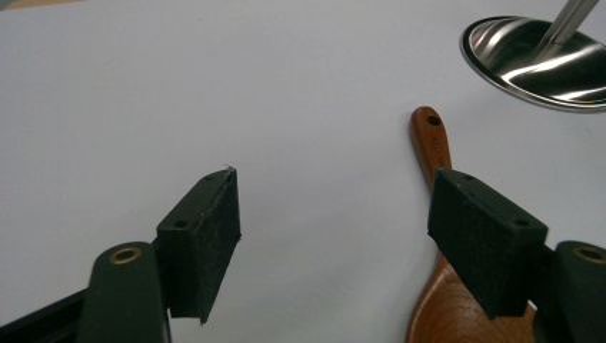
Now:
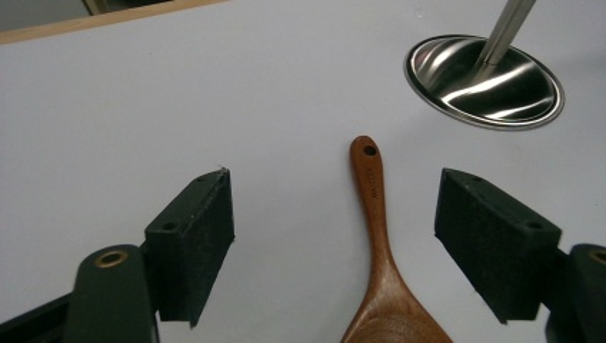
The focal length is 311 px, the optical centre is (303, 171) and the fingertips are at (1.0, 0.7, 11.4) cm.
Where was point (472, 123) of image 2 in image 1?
[536, 103]
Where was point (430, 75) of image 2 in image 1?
[489, 51]
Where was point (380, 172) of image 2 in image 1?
[445, 142]
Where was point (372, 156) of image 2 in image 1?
[436, 126]
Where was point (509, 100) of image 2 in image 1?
[578, 81]
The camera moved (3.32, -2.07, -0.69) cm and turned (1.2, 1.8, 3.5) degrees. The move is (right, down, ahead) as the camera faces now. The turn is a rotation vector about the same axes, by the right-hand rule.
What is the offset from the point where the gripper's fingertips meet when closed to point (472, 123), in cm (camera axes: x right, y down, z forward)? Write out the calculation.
In image 1: (536, 103)
Lens distortion: small
Without the rotation = (536, 103) rotated by (-1.2, -1.8, -3.5) degrees = (516, 98)
Disparity in x = 516 - 472 = 44 px
Pixels from centre = 516 - 303 = 213 px
Depth = (focal length × move right - pixels from centre × move ahead) / disparity = (311 × 3.32 - 213 × (-0.69)) / 44 = (1032.52 - (-146.97)) / 44 = 1179.49 / 44 = 26.8 cm
Right of the camera ≈ 14.7 cm
Down from the camera ≈ -4.2 cm
Offset = (right, down, depth) - fingertips = (14.7, -4.2, 26.8) - (1.0, 0.7, 11.4) = (13.7, -4.9, 15.4) cm
Would the fingertips close on that exact spot? no
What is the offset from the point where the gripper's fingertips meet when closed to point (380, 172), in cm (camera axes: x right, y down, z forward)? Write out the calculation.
In image 1: (445, 142)
Lens distortion: small
Without the rotation = (445, 142) rotated by (-1.2, -1.8, -3.5) degrees = (431, 141)
Disparity in x = 431 - 380 = 51 px
Pixels from centre = 431 - 303 = 128 px
Depth = (focal length × move right - pixels from centre × move ahead) / disparity = (311 × 3.32 - 128 × (-0.69)) / 51 = (1032.52 - (-88.32)) / 51 = 1120.84 / 51 = 22.0 cm
Right of the camera = (x - centre x) × depth / focal length = (380 - 303) × 22.0 / 311 = 5.4 cm
Down from the camera = (y - centre y) × depth / focal length = (172 - 171) × 22.0 / 311 = 0.1 cm
Offset = (right, down, depth) - fingertips = (5.4, 0.1, 22.0) - (1.0, 0.7, 11.4) = (4.4, -0.6, 10.6) cm
Would the fingertips close on that exact spot? no
